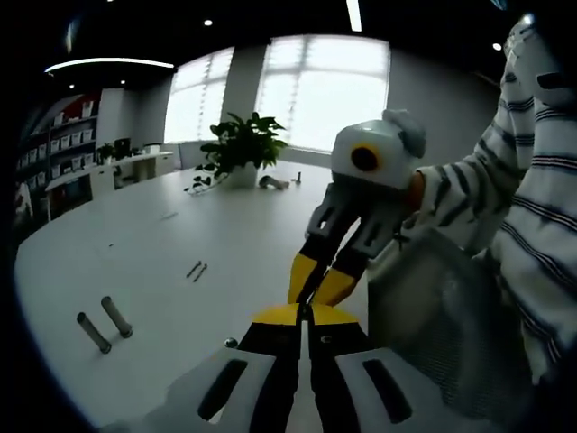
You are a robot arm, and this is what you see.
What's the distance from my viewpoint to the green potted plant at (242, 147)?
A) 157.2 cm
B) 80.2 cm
B)

